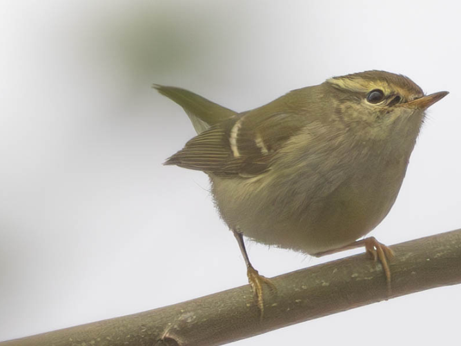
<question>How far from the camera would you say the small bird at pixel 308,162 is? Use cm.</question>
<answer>27.8 centimetres</answer>
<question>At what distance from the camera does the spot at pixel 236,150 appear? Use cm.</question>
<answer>30.5 centimetres</answer>
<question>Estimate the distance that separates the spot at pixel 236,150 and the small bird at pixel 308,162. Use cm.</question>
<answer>3.4 centimetres</answer>
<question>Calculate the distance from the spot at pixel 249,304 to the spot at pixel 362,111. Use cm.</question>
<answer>6.4 centimetres</answer>
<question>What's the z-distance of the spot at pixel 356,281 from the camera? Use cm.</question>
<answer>25.8 centimetres</answer>
